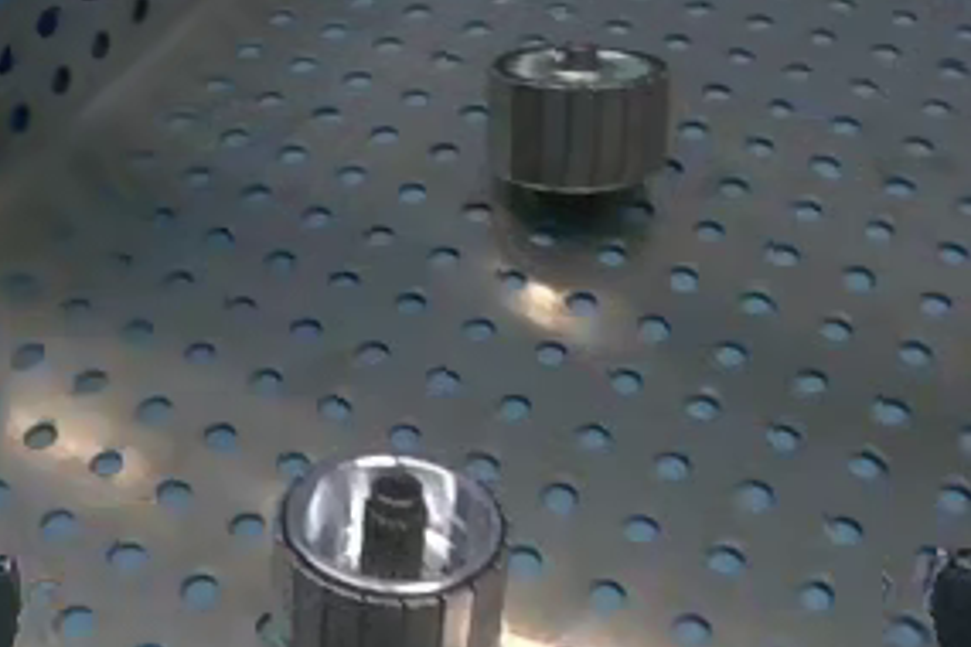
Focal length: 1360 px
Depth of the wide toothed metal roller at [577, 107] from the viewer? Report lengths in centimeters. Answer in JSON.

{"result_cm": 28.8}

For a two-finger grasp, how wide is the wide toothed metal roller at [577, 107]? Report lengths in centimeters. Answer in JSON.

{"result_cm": 3.9}

